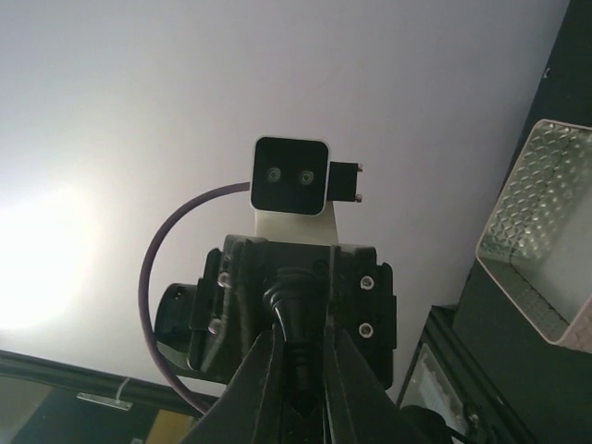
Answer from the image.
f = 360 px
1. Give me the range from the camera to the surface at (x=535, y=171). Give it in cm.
40.0 cm
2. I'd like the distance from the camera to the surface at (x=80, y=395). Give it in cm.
73.3 cm
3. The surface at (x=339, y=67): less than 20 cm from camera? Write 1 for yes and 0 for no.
0
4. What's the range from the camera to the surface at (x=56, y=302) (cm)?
69.6 cm
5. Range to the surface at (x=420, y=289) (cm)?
62.8 cm
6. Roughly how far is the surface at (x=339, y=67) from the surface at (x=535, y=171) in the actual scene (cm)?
30.6 cm
